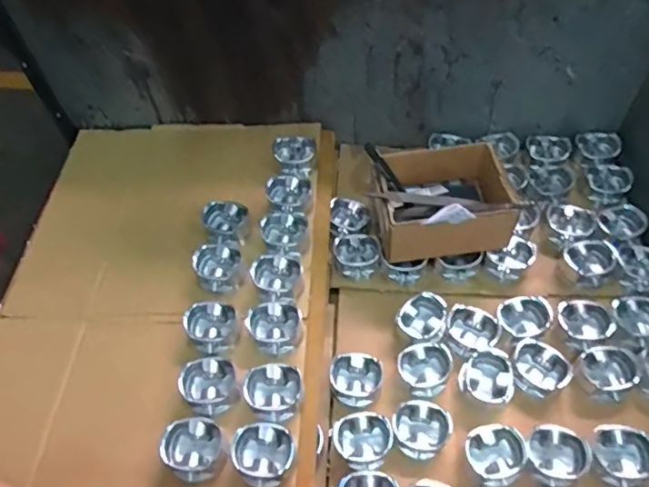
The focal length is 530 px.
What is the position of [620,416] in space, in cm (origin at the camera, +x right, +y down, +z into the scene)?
(40.8, 23.9, 73.0)

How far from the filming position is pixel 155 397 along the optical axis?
71.3 centimetres

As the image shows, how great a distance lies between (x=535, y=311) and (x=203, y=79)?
742 mm

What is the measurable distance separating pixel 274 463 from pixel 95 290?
1.408 feet

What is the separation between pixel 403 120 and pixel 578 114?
319 mm

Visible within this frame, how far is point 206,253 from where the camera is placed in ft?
2.699

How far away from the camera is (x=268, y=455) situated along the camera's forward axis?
2.170 feet

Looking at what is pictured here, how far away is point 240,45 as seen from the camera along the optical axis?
100.8 cm

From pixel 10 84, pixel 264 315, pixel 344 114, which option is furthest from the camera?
pixel 10 84

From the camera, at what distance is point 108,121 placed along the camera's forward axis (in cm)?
106.9

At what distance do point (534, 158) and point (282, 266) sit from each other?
52.0cm

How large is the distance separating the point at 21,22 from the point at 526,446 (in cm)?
102.6

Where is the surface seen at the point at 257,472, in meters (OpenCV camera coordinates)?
(-0.079, 0.271, 0.628)

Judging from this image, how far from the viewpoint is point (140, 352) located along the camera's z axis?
783 mm

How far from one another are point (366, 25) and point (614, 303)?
22.35 inches

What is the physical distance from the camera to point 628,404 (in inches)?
29.25

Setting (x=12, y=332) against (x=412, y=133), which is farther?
(x=412, y=133)

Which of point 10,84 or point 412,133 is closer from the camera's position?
point 412,133

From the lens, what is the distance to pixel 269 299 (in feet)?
2.533

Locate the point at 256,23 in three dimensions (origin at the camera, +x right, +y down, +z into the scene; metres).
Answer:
(-0.122, -0.398, 0.956)

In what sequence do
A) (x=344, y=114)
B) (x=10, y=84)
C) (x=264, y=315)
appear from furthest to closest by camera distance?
1. (x=10, y=84)
2. (x=344, y=114)
3. (x=264, y=315)

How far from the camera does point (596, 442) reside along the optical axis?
27.45 inches
